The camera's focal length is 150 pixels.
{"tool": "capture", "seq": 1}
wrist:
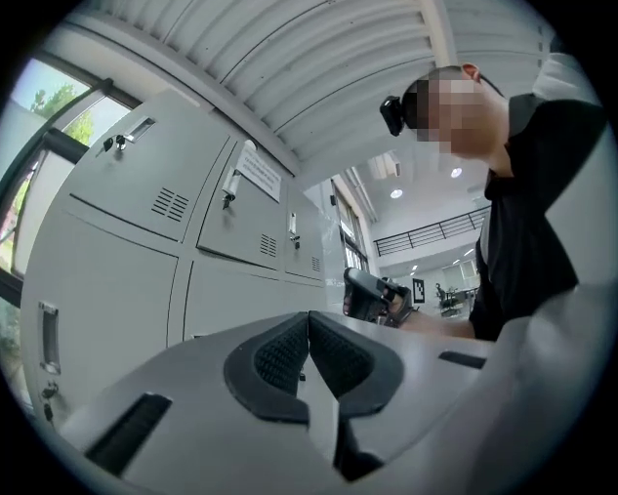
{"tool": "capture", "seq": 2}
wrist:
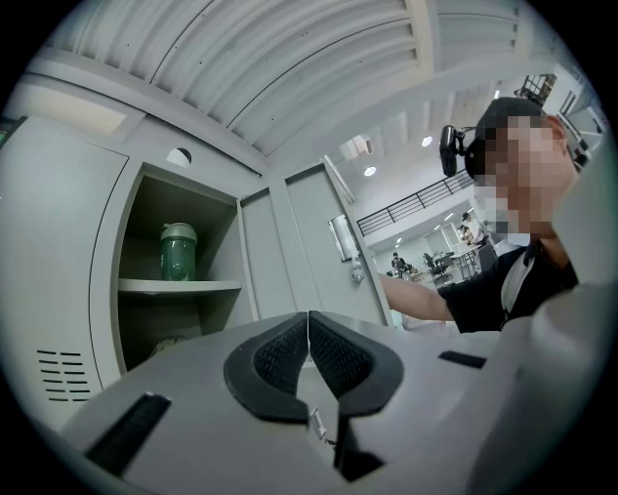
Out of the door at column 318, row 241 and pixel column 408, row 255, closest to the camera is the door at column 318, row 241.
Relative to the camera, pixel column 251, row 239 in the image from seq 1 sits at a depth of 0.41 m.
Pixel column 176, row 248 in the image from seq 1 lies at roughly 0.24 m from the camera.
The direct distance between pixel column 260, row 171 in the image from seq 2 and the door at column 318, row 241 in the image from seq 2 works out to 1.35 m.
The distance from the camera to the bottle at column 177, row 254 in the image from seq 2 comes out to 0.26 m.
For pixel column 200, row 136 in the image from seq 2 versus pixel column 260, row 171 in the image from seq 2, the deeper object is pixel column 260, row 171 in the image from seq 2.
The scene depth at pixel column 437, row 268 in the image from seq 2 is 4.54 m.
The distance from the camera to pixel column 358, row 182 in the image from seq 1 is 4.70 m.
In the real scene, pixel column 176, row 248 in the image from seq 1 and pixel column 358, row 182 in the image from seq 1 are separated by 5.39 m, point to point.
